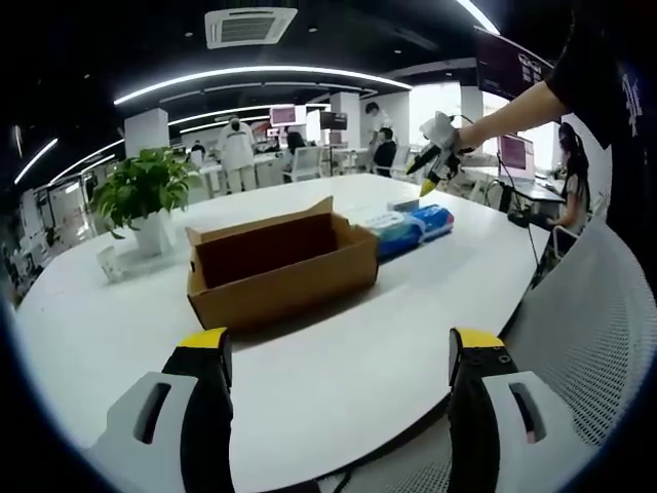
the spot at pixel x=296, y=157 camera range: 255 centimetres
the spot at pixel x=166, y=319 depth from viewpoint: 27 centimetres
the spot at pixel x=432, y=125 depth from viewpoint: 39 centimetres
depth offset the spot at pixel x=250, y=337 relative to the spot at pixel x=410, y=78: -427 centimetres
